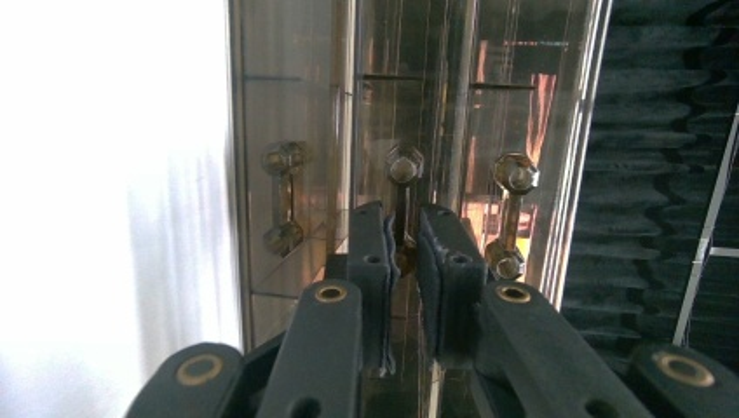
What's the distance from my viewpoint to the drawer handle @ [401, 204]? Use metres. 0.098 metres
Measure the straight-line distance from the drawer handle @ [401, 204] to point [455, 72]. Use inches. 1.6 inches
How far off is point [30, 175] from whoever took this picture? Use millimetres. 57 millimetres
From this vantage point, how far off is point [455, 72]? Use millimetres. 106 millimetres
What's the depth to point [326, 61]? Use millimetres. 110 millimetres
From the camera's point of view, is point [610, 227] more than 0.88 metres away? yes
